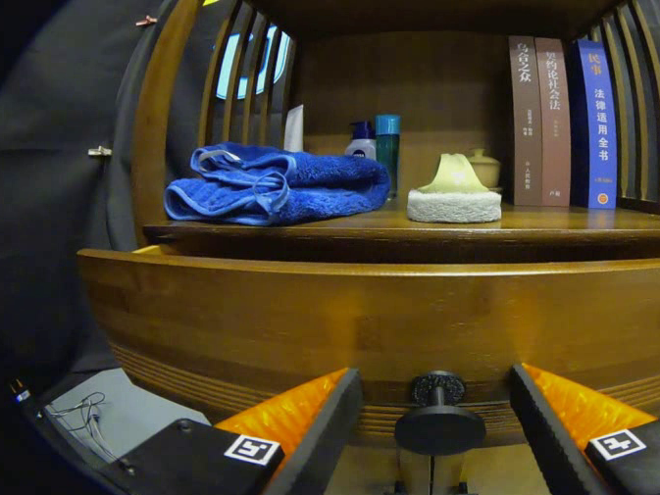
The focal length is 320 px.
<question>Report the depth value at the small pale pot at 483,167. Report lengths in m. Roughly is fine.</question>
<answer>0.39 m.</answer>
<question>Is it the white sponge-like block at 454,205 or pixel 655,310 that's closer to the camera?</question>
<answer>Pixel 655,310.</answer>
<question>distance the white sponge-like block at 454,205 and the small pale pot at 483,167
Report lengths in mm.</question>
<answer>236 mm.</answer>
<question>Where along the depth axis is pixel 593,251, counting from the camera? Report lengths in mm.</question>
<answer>159 mm.</answer>
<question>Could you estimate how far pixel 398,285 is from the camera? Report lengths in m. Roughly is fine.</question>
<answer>0.13 m.</answer>
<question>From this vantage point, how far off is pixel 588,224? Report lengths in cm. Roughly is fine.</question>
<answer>18 cm.</answer>
